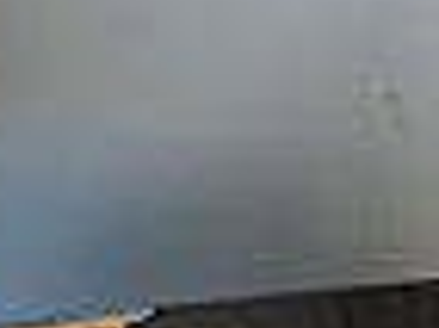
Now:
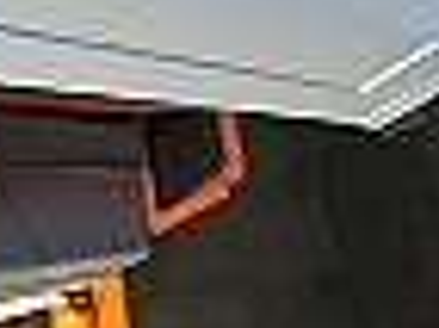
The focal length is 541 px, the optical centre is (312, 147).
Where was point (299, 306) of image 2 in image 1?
out of view
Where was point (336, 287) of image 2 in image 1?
out of view
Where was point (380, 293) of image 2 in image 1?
out of view
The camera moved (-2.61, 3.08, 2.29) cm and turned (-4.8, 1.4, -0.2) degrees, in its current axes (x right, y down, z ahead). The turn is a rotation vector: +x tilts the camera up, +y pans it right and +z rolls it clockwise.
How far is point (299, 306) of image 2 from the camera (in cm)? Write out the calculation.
Match in image 1: out of view, so can't triangulate
Depth by eye ~ 121.8 cm
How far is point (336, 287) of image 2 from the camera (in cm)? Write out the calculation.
Match in image 1: out of view, so can't triangulate
Depth by eye ~ 114.5 cm
